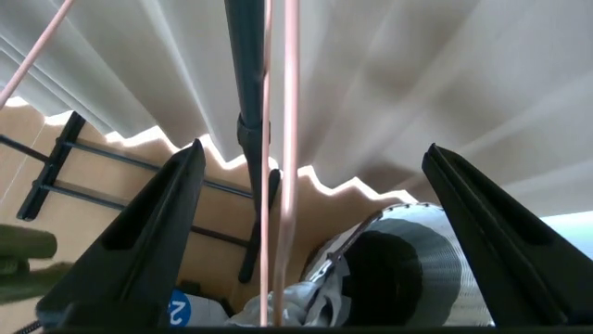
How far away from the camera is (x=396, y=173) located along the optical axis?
3.031 feet

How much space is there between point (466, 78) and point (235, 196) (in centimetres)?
74.8

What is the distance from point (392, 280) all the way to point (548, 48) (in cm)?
73.6

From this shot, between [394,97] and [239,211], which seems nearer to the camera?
[394,97]

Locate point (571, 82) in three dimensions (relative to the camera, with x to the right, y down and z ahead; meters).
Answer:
(0.406, -0.127, 0.437)

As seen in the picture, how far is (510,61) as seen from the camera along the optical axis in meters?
0.41

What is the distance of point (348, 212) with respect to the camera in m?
1.04

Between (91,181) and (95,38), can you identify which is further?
(91,181)

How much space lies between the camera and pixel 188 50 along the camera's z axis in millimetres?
535

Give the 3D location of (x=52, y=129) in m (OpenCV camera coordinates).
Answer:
(-0.805, -0.129, 0.983)

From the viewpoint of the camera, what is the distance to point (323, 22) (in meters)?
0.40

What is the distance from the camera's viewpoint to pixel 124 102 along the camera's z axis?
2.465 ft

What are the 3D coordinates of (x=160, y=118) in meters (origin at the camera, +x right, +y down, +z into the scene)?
(-0.325, -0.121, 0.724)

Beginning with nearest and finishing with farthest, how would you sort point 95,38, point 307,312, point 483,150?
point 95,38 < point 307,312 < point 483,150

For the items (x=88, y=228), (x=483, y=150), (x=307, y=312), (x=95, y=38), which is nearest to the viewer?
(x=95, y=38)

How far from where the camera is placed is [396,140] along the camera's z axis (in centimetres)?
72.0

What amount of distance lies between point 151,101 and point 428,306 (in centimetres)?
84.4

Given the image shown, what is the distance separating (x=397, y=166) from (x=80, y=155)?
1.01 m

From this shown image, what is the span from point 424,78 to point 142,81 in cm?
50.2

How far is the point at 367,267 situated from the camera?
0.94m

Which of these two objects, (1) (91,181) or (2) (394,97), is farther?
(1) (91,181)

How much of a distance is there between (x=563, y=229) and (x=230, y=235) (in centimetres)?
90.6

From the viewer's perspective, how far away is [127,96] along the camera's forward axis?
2.427 feet
